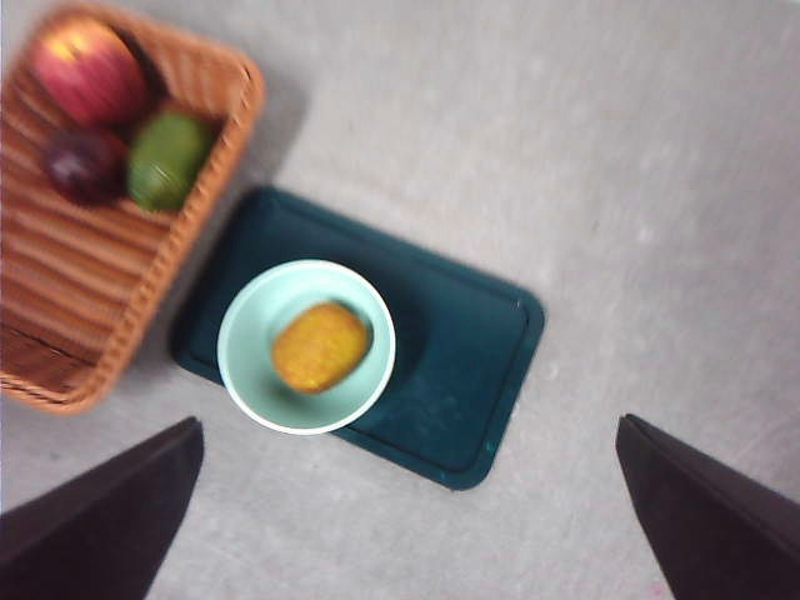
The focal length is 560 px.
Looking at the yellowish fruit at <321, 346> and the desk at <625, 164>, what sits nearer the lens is the yellowish fruit.
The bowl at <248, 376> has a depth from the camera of 398 mm.
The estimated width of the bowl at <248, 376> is 122 mm.
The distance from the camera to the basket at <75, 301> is 443 mm.
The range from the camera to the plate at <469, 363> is 439 mm.
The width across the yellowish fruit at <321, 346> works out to 68 mm.
